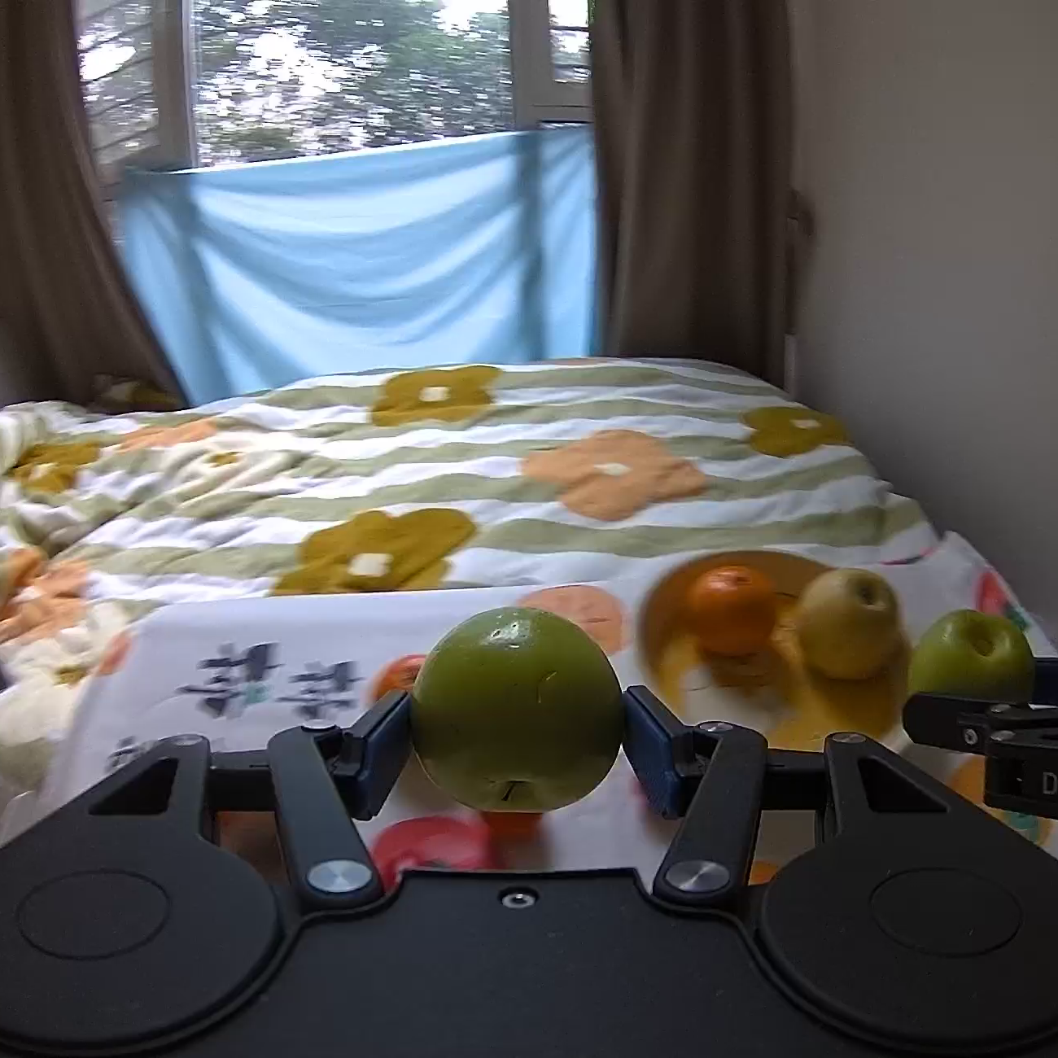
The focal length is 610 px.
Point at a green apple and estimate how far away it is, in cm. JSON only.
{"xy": [519, 709], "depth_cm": 12.6}
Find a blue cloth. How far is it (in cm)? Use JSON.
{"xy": [367, 253], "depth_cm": 142.2}
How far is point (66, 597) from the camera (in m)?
0.78
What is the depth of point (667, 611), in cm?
39.8
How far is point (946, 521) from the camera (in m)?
0.93
